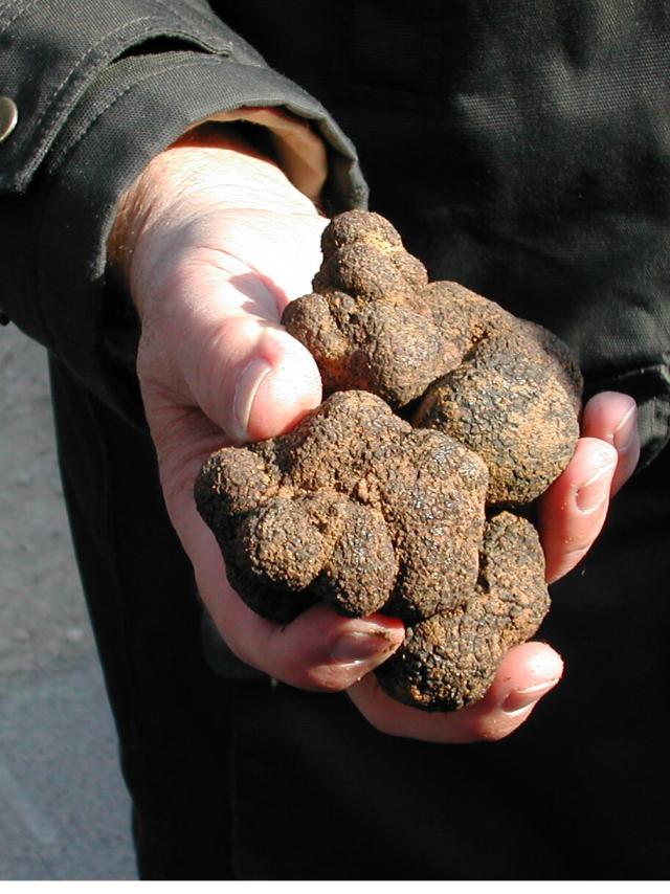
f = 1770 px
**Question:** What is the length of the small round truffle near (474, 625) at its widest or tallest, whichever is longer, in inches?
**Answer:** 2.2

